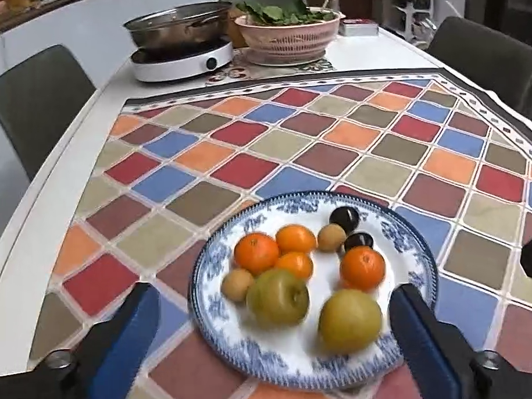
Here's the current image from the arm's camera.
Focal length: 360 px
> Does the big orange at (x=256, y=251) measure more than 7.5cm in width?
no
> Against the big orange at (x=256, y=251), is the round blue-and-white patterned china plate at (x=289, y=356) down or up in the picture?
down
